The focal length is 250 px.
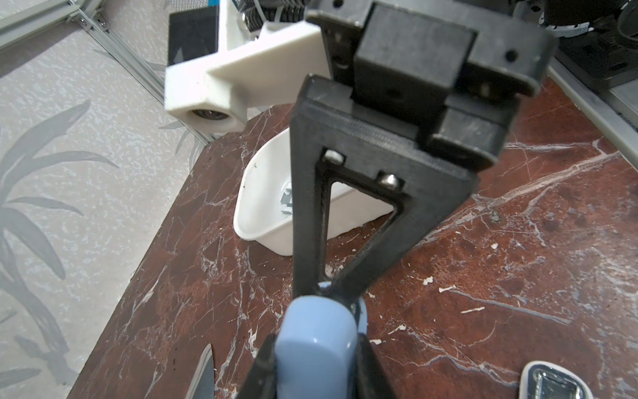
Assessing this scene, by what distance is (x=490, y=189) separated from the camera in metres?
0.224

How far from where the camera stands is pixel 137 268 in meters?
0.519

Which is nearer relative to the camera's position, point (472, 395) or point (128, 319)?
point (472, 395)

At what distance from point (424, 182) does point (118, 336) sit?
0.536 m

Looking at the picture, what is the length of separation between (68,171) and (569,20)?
79.6 cm

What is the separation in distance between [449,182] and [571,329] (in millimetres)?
148

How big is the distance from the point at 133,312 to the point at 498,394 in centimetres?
51.5

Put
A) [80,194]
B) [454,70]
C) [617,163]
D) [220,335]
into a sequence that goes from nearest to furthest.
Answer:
[454,70] < [617,163] < [220,335] < [80,194]

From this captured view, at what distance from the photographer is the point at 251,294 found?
30.5 centimetres

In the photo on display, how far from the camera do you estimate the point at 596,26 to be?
24.2 centimetres

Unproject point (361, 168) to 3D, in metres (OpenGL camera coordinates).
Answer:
(0.016, 0.011, -0.093)

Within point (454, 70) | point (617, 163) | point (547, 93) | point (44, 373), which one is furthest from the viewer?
point (44, 373)

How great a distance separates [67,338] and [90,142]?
36.6cm

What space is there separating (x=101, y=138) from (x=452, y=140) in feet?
2.419

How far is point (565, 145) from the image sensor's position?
21.1 centimetres

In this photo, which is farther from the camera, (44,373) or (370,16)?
(44,373)

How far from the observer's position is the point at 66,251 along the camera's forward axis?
0.470 meters

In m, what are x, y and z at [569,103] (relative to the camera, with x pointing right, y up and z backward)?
(0.226, 0.081, -0.230)

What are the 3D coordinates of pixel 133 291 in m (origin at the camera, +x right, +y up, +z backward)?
(-0.350, -0.163, -0.475)

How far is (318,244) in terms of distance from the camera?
104 millimetres

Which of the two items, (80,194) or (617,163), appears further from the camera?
(80,194)

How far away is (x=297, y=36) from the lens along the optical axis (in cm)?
10.0

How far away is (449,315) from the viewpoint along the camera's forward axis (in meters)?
0.186
